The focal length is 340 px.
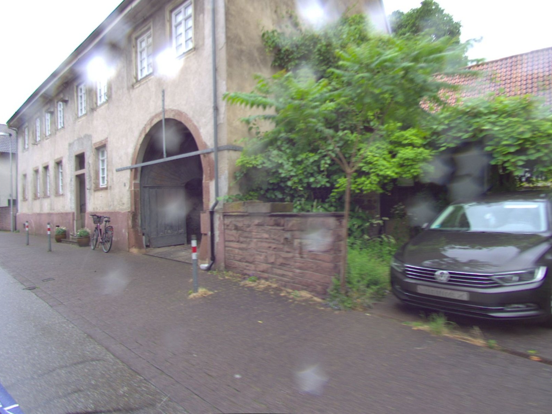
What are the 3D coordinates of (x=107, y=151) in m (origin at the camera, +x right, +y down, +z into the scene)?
(-5.77, -1.83, 11.49)

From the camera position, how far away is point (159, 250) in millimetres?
10352

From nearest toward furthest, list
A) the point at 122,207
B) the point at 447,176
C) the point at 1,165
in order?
the point at 447,176, the point at 122,207, the point at 1,165

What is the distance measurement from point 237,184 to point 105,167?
7095 millimetres

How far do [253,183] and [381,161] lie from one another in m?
2.73

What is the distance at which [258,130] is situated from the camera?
25.9 ft

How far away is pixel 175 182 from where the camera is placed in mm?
11007

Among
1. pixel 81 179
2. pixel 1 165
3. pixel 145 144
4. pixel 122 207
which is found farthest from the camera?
pixel 1 165

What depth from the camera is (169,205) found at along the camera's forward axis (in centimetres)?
1088

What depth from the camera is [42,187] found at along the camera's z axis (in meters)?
17.1

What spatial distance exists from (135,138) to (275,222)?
20.8 feet

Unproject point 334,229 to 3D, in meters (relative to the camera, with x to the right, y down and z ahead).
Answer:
(0.82, 0.31, 4.96)

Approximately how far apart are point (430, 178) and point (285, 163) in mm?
3952

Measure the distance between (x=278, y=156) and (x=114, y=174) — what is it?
22.3 feet

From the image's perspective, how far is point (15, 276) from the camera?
7.17 meters

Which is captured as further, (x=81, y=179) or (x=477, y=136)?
(x=81, y=179)

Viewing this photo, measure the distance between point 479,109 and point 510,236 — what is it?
95.0 inches

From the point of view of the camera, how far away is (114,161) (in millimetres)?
11106

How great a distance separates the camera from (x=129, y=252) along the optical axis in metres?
10.2

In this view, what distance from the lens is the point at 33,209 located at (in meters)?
18.4

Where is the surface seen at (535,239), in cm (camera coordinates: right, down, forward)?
(448, 55, 623)

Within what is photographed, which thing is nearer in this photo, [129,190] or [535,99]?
[535,99]

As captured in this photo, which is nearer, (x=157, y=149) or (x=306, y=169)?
(x=306, y=169)
